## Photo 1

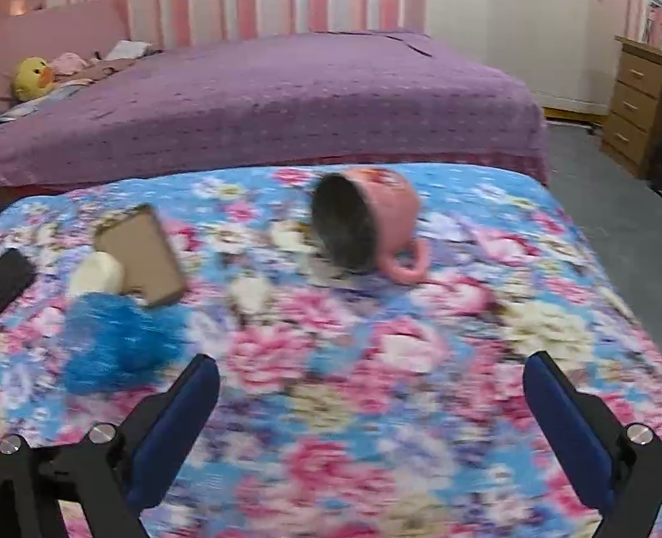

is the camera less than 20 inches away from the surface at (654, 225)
no
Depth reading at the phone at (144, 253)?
Roughly 12.8 inches from the viewpoint.
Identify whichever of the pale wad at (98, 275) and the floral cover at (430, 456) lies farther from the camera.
The pale wad is farther.
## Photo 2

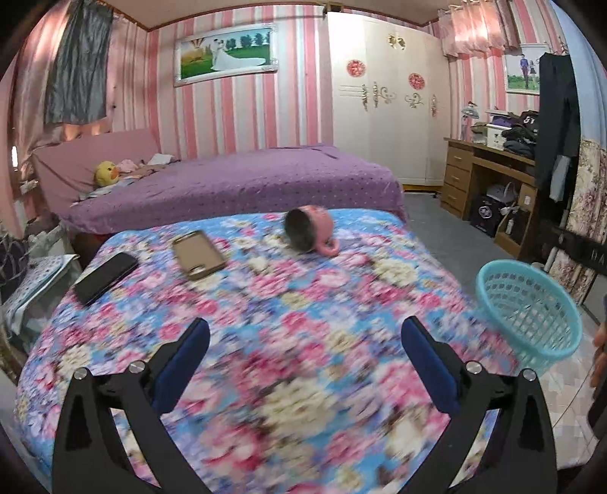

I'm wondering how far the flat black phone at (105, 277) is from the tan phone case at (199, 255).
Approximately 8.0 inches.
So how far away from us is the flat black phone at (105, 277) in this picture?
Maybe 12.5 inches.
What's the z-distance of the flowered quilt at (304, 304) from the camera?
Estimated at 11.7 inches.
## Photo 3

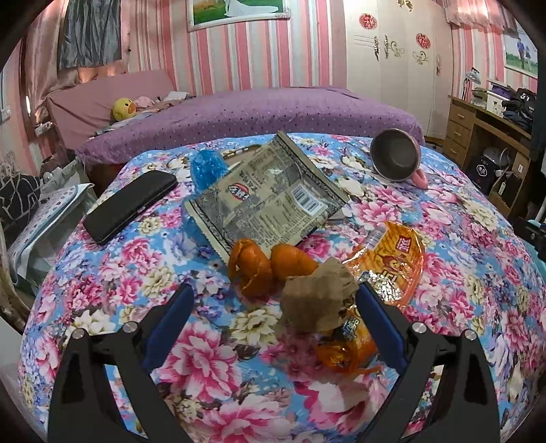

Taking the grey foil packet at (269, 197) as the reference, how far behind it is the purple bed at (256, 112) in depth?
Roughly 26.6 inches farther from the camera.
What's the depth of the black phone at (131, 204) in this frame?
Its depth is about 9.3 inches.
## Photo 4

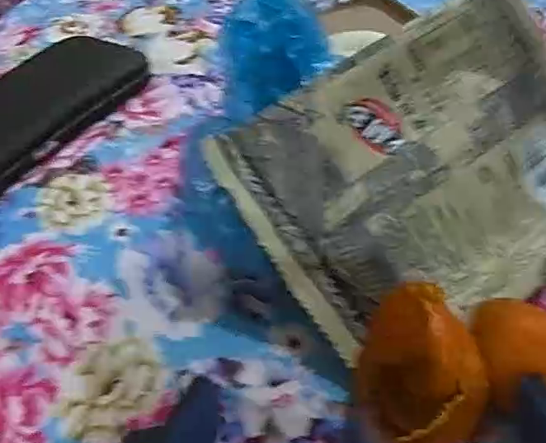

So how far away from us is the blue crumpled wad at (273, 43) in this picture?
About 6.3 inches.
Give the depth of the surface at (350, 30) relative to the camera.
11.0 inches.
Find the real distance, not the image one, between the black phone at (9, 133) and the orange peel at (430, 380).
approx 8.3 inches
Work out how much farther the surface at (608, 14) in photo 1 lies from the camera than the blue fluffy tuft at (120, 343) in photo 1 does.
The surface at (608, 14) in photo 1 sits 56.5 inches further back.
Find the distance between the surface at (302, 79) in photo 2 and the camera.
93.8 inches from the camera.
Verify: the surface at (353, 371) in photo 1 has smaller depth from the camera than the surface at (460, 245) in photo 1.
yes
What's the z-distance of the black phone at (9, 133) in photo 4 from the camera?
About 8.5 inches from the camera.
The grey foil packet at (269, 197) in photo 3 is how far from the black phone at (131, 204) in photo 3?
Close to 7.7 inches.
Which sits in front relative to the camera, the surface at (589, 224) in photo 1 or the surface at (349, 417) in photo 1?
That's the surface at (349, 417) in photo 1.
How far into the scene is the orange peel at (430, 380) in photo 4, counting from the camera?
Around 4.2 inches.
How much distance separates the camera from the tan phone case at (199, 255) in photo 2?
16.0 inches.
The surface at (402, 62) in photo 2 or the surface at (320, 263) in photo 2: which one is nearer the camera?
I'd say the surface at (320, 263) in photo 2.
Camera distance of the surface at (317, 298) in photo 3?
It's 4.1 inches away.
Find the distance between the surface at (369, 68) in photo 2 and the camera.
About 74.2 inches.
